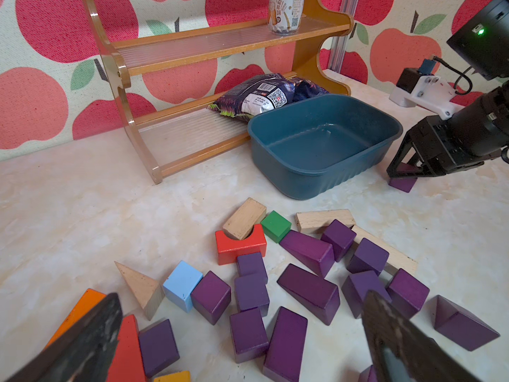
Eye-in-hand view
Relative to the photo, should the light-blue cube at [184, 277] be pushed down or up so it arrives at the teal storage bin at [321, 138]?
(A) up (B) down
(A) up
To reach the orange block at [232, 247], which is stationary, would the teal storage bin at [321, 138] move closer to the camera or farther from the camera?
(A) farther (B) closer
(B) closer
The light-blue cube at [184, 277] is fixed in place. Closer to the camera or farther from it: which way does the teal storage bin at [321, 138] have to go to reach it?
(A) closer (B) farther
(A) closer
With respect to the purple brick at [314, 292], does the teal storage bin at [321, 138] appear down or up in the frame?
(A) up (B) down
(A) up
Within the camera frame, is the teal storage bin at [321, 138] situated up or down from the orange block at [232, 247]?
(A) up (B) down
(A) up
